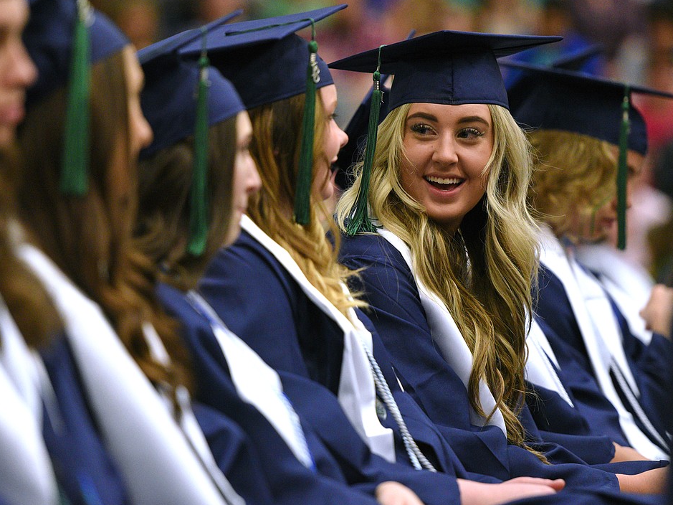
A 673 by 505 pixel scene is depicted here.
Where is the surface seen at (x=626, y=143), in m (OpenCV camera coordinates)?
(1.11, -0.42, 8.09)

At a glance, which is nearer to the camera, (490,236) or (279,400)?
(279,400)

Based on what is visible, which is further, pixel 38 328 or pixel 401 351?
pixel 401 351

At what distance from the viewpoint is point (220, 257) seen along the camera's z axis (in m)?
5.02

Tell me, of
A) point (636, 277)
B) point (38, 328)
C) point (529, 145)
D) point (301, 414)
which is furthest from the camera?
point (636, 277)

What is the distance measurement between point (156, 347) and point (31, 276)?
0.61m

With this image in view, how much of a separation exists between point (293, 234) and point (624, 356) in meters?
2.92

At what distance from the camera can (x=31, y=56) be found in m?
3.77

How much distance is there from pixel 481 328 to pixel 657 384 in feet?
6.32

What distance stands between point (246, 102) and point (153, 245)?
3.94 feet

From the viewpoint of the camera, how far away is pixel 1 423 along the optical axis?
3030mm

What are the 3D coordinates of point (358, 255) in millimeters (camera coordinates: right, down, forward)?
(64, 7, 6251)

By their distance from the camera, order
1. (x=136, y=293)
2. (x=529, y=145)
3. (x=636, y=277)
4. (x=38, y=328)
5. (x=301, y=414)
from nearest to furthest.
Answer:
(x=38, y=328)
(x=136, y=293)
(x=301, y=414)
(x=529, y=145)
(x=636, y=277)

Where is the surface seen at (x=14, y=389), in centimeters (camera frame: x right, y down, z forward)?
(-49, 21, 322)

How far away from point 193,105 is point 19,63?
115cm

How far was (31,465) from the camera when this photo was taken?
3.09 metres

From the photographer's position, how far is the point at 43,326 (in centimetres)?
335

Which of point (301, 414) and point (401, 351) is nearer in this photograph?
point (301, 414)

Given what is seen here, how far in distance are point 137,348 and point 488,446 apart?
2.11m

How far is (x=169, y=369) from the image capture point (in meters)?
3.88

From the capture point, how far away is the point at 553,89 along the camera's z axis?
324 inches

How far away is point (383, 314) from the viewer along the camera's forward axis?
598 centimetres

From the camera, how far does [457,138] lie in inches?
257
